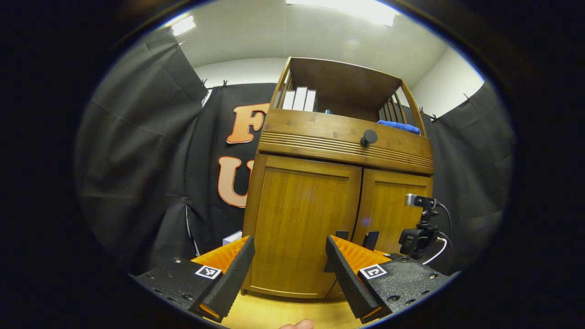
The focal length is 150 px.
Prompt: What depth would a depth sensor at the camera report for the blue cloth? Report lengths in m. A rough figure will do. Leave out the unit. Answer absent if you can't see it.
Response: 0.37

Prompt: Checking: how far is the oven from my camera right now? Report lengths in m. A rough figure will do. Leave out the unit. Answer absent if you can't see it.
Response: absent

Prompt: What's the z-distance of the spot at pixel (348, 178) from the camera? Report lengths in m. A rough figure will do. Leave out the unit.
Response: 0.33

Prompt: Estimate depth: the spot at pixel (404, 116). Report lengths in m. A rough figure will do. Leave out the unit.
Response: 0.45

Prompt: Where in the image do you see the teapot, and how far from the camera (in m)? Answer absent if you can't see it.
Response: absent

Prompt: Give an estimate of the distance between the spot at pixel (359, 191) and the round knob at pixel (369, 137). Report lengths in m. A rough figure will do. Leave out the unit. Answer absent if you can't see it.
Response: 0.15

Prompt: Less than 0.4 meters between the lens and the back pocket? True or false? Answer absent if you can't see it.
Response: absent

